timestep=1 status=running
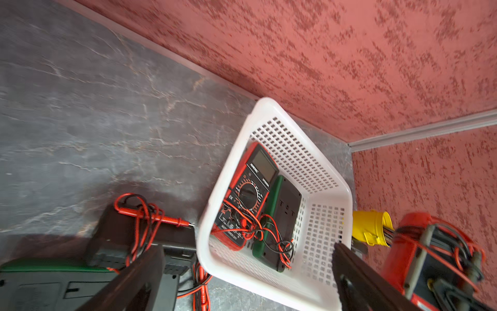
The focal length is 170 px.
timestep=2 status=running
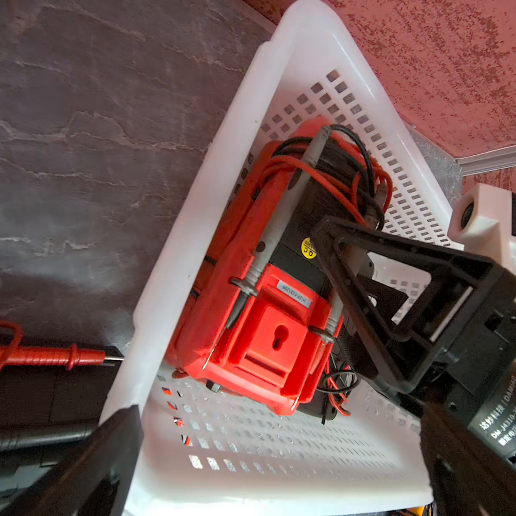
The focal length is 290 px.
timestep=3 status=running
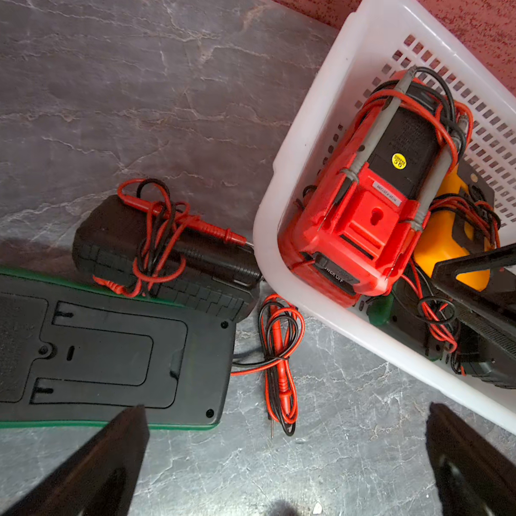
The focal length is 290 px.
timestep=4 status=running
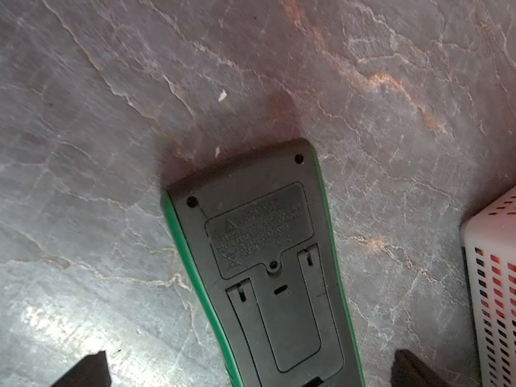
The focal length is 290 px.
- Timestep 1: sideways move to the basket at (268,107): Right 39 millimetres.
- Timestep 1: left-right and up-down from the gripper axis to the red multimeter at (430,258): Right 235 millimetres, then down 124 millimetres.
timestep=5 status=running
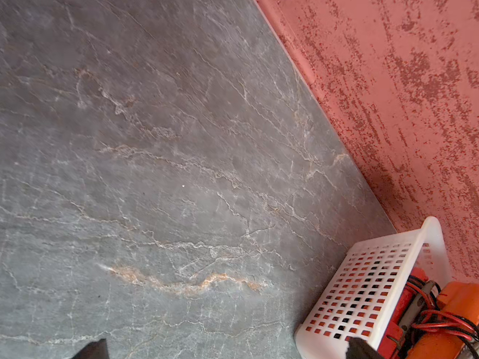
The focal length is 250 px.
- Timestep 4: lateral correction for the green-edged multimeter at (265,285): Right 10 millimetres.
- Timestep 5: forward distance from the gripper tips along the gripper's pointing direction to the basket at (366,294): 152 millimetres.
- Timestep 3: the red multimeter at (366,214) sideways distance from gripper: Right 56 millimetres.
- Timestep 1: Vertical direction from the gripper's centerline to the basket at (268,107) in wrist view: Up.
